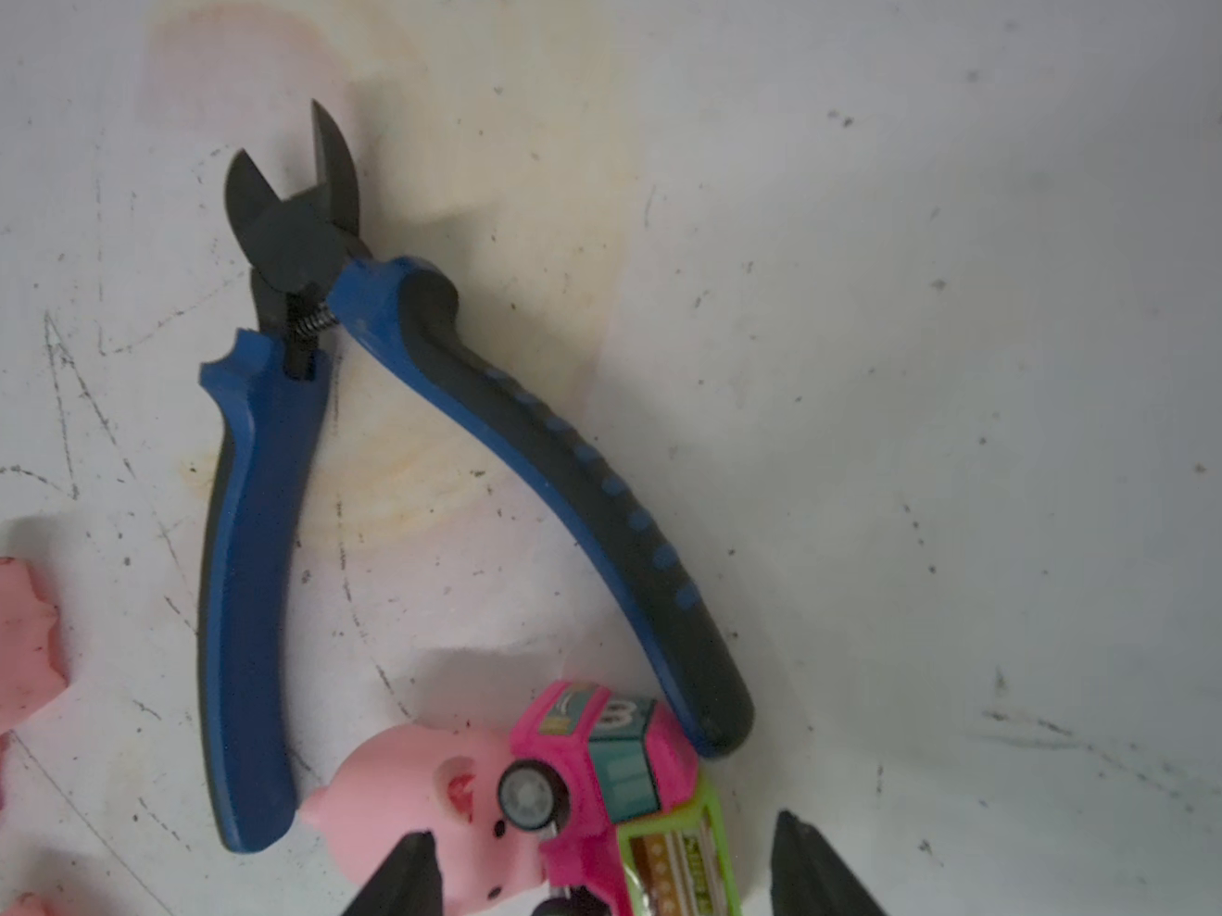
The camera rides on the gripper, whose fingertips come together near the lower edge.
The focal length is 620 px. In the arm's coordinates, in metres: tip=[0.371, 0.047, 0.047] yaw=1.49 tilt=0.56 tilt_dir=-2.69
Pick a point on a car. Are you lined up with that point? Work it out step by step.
Car: at (624, 850)
Going straight down, the gripper lands at: (617, 841)
Error right in the picture ≈ 0.001 m
Error up in the picture ≈ -0.001 m
Picture right, in the arm's axes = (cos(yaw), sin(yaw)) = (cos(1.49), sin(1.49)) = (0.081, 0.997)
Picture up, in the arm's axes = (-sin(yaw), cos(yaw)) = (-0.997, 0.081)
Move = error right × picture right + error up × picture up = 0.001 × (0.081, 0.997) + (-0.001) × (-0.997, 0.081) = (0.001, 0.001) m
Goal = tip + move = (0.371, 0.047) + (0.001, 0.001) = (0.372, 0.048) m
Length of the move = √(0.001² + 0.001²) = 0.001 m
Lined up (within 0.02 m)? 0.001 < 0.02, so yes
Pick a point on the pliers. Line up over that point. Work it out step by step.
Pliers: at (503, 414)
Going straight down, the gripper lands at: (617, 841)
Error right in the picture ≈ -0.022 m
Error up in the picture ≈ 0.066 m
Picture right, in the arm's axes = (cos(yaw), sin(yaw)) = (cos(1.49), sin(1.49)) = (0.081, 0.997)
Picture up, in the arm's axes = (-sin(yaw), cos(yaw)) = (-0.997, 0.081)
Move = error right × picture right + error up × picture up = -0.022 × (0.081, 0.997) + 0.066 × (-0.997, 0.081) = (-0.068, -0.017) m
Goal = tip + move = (0.371, 0.047) + (-0.068, -0.017) = (0.303, 0.030) m
Length of the move = √((-0.068)² + (-0.017)²) = 0.070 m
Lined up before the move (within 0.02 m)? 0.070 ≥ 0.02, so no
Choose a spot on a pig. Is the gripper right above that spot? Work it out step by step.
Pig: at (422, 810)
Going straight down, the gripper lands at: (617, 841)
Error right in the picture ≈ -0.037 m
Error up in the picture ≈ -0.001 m
Picture right, in the arm's axes = (cos(yaw), sin(yaw)) = (cos(1.49), sin(1.49)) = (0.081, 0.997)
Picture up, in the arm's axes = (-sin(yaw), cos(yaw)) = (-0.997, 0.081)
Move = error right × picture right + error up × picture up = -0.037 × (0.081, 0.997) + (-0.001) × (-0.997, 0.081) = (-0.002, -0.037) m
Goal = tip + move = (0.371, 0.047) + (-0.002, -0.037) = (0.369, 0.010) m
Length of the move = √((-0.002)² + (-0.037)²) = 0.037 m
Lined up (within 0.02 m)? 0.037 ≥ 0.02, so no
